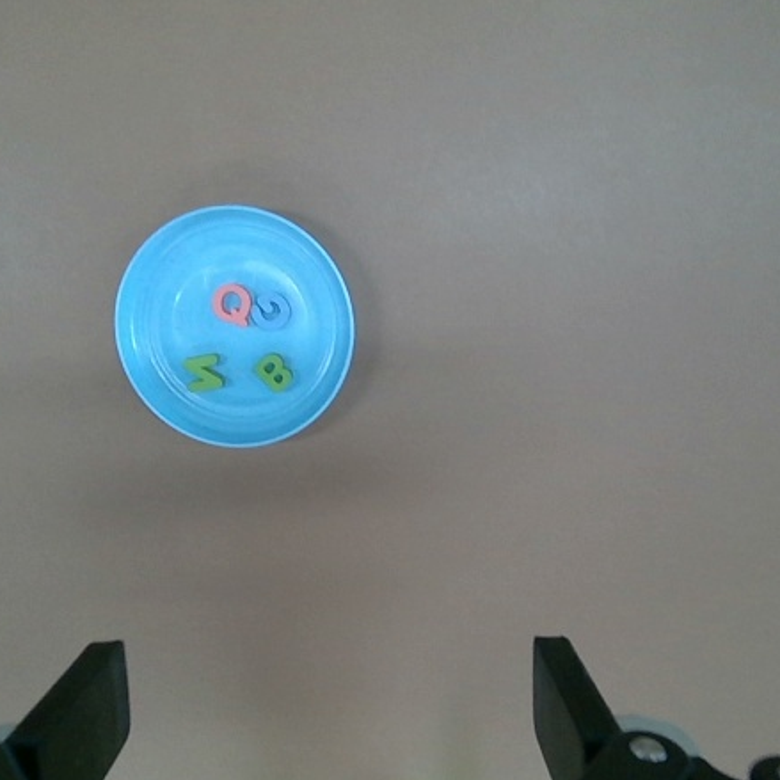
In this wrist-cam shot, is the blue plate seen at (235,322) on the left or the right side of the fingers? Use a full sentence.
In this image, the blue plate seen at (235,322) sits on the gripper's left.
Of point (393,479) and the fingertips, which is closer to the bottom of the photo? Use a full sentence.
The fingertips are nearer the bottom of the photo than point (393,479).
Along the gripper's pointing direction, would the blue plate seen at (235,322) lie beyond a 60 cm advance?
no
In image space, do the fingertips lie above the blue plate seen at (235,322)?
No.
